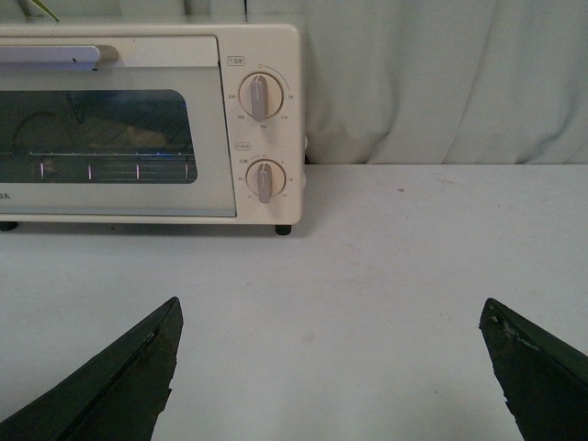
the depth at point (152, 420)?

8 cm

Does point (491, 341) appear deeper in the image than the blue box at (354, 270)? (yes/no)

I can't find the blue box in this picture.

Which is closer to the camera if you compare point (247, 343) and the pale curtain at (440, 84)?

point (247, 343)

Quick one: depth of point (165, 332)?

9 cm

